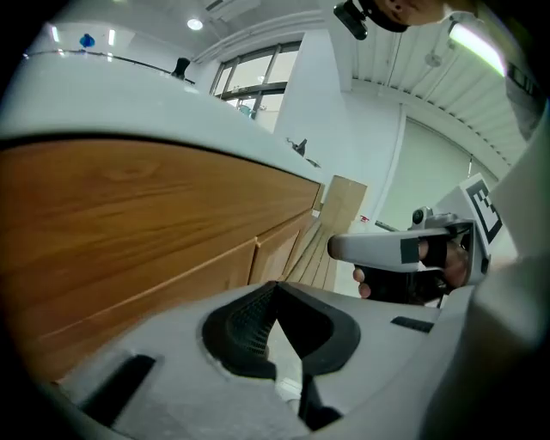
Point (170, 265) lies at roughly 61mm from the camera.
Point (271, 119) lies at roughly 2634mm from the camera.
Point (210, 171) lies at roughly 64mm from the camera.
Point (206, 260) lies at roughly 87mm from the camera.
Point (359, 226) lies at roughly 1666mm from the camera.
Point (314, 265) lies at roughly 1061mm from the camera.
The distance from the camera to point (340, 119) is 1821mm.
